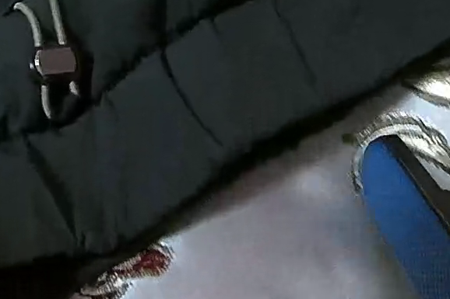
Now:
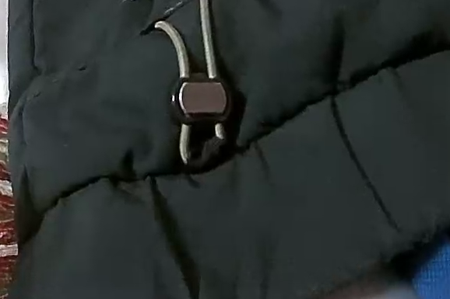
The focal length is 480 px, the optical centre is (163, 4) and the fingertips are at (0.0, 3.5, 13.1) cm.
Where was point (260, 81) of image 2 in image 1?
[103, 42]
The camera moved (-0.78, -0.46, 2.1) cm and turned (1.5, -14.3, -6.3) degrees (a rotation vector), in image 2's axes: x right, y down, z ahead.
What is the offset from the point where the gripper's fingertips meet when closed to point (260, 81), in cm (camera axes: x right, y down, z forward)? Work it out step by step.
Match in image 1: (103, 42)
Lens distortion: too large to triangulate
Depth by eye: about 10.2 cm
Right of the camera = (x - centre x) * depth / focal length = (260 - 163) * 10.2 / 480 = 2.1 cm
Down from the camera = (y - centre y) * depth / focal length = (81 - 4) * 10.2 / 480 = 1.6 cm
Offset = (right, down, depth) - fingertips = (2.1, 1.6, 10.2) - (0.0, 3.5, 13.1) = (2.1, -1.9, -2.9) cm
Between the fingers? no
